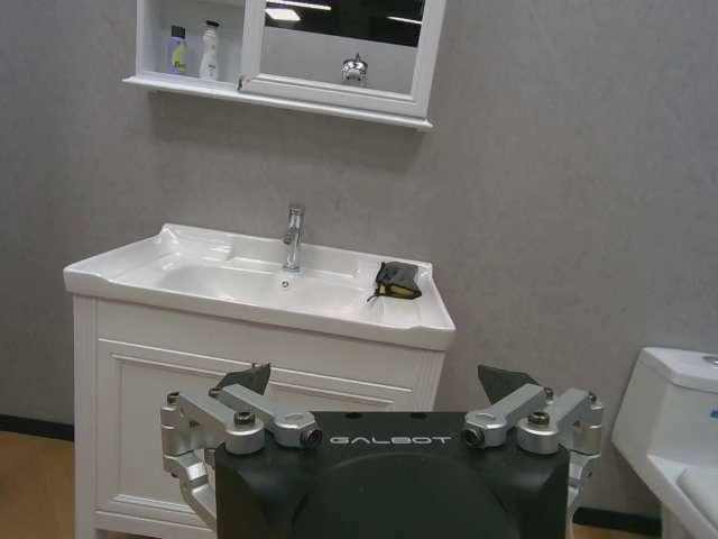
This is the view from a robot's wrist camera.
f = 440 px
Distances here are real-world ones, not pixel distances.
The estimated distance from point 659,190 to point 411,83 is 0.76 m.
The segment joining point 215,63 and point 579,120 has a length of 0.99 m.
The 3D distance between point 97,165 and point 93,204 comes to 0.12 m.
From where the picture was taken, point 659,190 is about 1.22 m away.
Point 579,120 is at a depth of 1.19 m.
Relative to the camera, point 93,204 sits at a depth of 1.31 m.
The distance from the camera to point 411,83 is 1.13 m.
